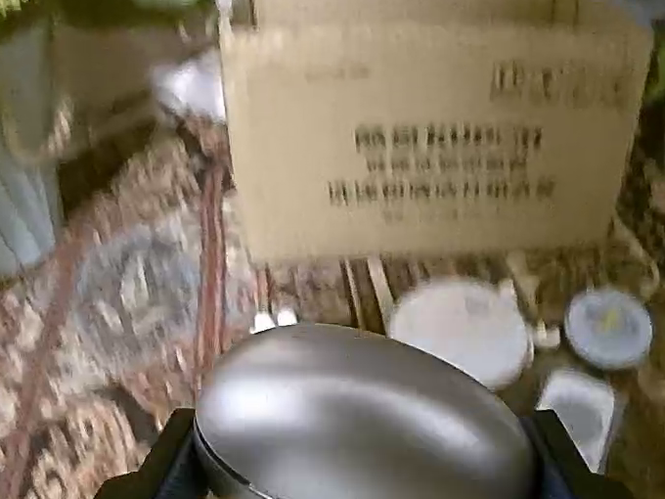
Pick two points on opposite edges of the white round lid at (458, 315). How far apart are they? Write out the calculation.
Real size ≈ 7.1 cm
Endpoints: (410, 290), (532, 354)
Apparent size = √((532 − 410)² + (354 − 290)²) = 138 px
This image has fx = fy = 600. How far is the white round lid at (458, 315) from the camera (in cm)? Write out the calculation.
Depth = focal length × real size / apparent size = 600 × 7.1 / 138 = 30.9 cm
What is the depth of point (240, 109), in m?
0.296
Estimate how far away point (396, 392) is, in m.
0.097
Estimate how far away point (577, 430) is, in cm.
26.2
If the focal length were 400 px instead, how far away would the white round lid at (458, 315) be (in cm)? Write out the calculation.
Depth = focal length × real size / apparent size = 400 × 7.1 / 138 = 20.6 cm
